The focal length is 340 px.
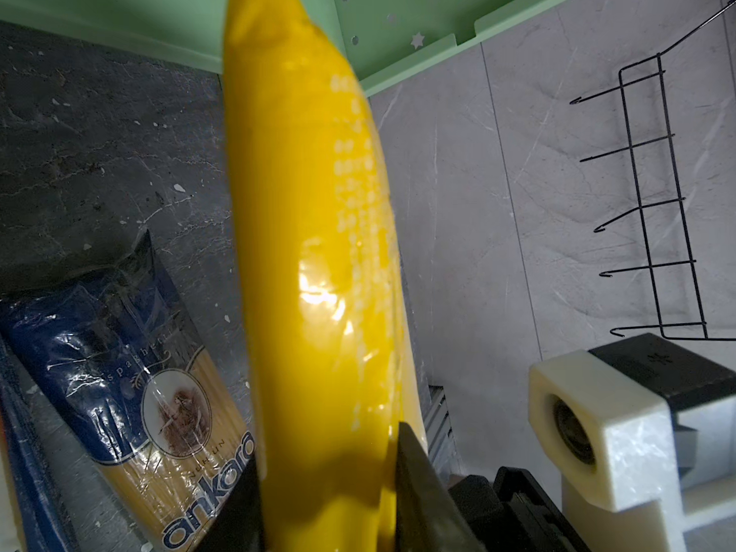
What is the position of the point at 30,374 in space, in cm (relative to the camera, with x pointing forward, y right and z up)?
(16.1, -17.2, -4.7)

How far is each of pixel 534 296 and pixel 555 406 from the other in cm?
50.0

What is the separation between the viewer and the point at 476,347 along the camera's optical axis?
0.639 metres

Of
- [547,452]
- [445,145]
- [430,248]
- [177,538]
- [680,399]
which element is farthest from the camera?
[430,248]

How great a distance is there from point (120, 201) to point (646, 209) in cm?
61.0

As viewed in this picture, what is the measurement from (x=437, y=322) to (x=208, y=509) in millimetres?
503

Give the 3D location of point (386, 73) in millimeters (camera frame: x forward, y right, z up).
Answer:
(232, 12, 133)

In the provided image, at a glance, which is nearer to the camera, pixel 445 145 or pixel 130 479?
pixel 130 479

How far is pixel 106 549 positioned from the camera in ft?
0.630

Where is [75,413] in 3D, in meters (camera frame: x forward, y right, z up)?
(0.169, -0.153, -0.067)

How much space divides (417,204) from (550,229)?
0.214 metres

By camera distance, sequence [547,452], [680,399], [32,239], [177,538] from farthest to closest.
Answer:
[177,538], [32,239], [547,452], [680,399]

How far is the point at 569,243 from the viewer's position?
53.9 cm

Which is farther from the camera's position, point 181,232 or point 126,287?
point 181,232

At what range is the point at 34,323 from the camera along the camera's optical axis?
0.154 m

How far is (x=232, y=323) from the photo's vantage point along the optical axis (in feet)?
0.926

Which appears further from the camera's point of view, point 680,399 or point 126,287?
point 126,287

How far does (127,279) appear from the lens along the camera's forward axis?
188mm

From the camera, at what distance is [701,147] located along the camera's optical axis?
452 mm

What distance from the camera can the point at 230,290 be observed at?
0.283 m

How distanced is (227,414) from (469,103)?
545 millimetres

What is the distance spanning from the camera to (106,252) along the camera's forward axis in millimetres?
204

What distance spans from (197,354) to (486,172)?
50.9cm
